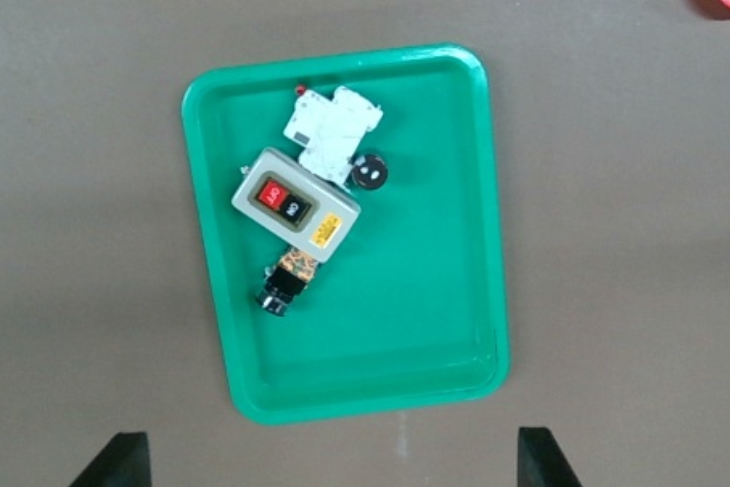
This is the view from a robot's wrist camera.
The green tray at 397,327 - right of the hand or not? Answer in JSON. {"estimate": true}
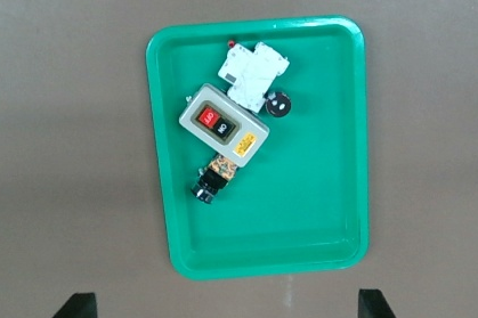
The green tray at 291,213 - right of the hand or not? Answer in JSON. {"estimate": true}
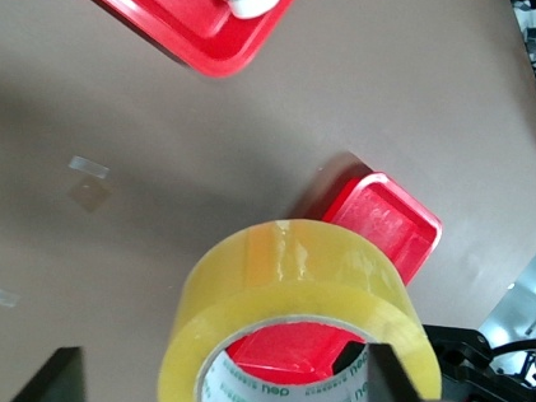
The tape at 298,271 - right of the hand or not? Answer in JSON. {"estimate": true}
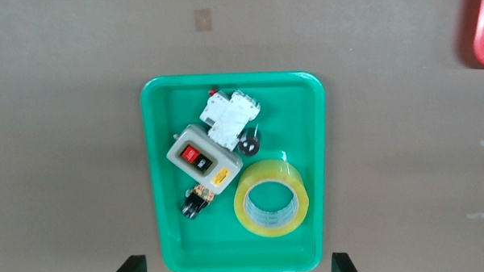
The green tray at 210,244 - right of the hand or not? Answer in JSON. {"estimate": false}
